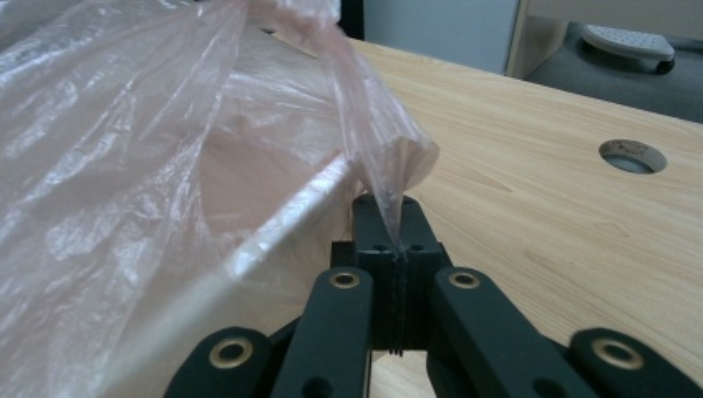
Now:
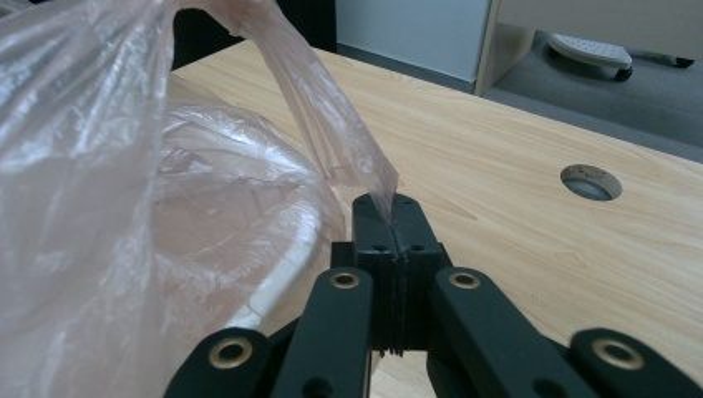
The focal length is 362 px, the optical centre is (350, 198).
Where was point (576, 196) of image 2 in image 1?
[616, 170]
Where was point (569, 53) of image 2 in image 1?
[604, 46]
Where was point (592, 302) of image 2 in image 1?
[635, 270]
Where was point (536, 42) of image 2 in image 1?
[569, 36]
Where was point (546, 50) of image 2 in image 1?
[579, 44]
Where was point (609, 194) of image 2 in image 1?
[652, 169]
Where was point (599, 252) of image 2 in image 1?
[642, 223]
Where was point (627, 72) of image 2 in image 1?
[669, 64]
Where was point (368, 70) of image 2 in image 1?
[399, 55]
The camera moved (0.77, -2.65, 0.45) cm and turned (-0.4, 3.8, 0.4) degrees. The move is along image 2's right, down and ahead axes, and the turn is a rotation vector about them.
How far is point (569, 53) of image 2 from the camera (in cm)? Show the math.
In image 1: (604, 46)
Lens distortion: small
Without the rotation = (604, 46) rotated by (0.4, -3.8, -0.4) degrees = (569, 48)
Shift in y = 48 - 53 = -5 px, too small to triangulate
Depth: about 168.8 cm
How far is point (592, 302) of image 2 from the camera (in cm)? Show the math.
In image 1: (635, 270)
Lens distortion: small
Without the rotation = (635, 270) rotated by (0.4, -3.8, -0.4) degrees = (598, 262)
Shift in y = 262 - 302 = -40 px
Pixels from centre = 262 - 198 = 64 px
Depth = (focal length * move down - pixels from centre * move ahead) / shift = (362 * (-2.65) - 64 * 0.45) / (-40) = (-959.3 - 28.8) / (-40) = -988.1 / (-40) = 24.7 cm
